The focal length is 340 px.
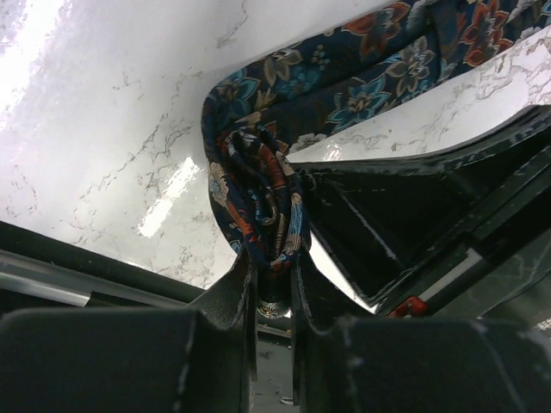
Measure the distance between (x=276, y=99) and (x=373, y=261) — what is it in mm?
101

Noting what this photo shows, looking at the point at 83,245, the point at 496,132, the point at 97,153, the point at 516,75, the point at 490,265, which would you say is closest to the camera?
the point at 490,265

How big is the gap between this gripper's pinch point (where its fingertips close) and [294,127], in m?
0.074

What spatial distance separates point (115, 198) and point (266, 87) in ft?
0.341

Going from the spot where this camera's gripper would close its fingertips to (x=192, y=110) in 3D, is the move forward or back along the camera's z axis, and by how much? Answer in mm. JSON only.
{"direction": "forward", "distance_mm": 31}

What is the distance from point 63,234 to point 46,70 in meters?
0.087

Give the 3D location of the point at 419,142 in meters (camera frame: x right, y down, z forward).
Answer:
(0.104, -0.049, 0.252)

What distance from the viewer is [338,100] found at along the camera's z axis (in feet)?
0.625

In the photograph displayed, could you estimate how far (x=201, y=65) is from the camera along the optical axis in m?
0.171

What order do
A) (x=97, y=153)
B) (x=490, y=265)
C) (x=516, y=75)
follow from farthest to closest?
(x=516, y=75) > (x=97, y=153) > (x=490, y=265)

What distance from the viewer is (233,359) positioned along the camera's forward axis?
0.176ft

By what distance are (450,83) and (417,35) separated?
5.6 cm

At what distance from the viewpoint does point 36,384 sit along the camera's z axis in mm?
31

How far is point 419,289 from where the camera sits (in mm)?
131

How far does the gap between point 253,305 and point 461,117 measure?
24.0 cm

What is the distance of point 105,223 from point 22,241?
0.138 ft

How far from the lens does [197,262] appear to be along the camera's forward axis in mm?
231

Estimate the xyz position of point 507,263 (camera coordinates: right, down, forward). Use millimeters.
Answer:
(76, 19, 112)

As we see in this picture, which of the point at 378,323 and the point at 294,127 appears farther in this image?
the point at 294,127

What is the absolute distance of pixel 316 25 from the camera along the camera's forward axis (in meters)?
0.182

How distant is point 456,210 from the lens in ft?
0.440

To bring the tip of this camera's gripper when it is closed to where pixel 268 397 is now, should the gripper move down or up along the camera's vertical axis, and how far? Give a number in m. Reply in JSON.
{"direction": "down", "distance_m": 0.173}

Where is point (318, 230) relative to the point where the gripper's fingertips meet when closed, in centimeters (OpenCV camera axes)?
(2.0, -0.8, 1.5)

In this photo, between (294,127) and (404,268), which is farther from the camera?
(294,127)

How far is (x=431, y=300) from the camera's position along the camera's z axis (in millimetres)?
130

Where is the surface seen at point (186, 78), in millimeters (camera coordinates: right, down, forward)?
(-48, -66, 172)

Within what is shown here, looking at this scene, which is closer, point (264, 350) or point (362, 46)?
point (362, 46)
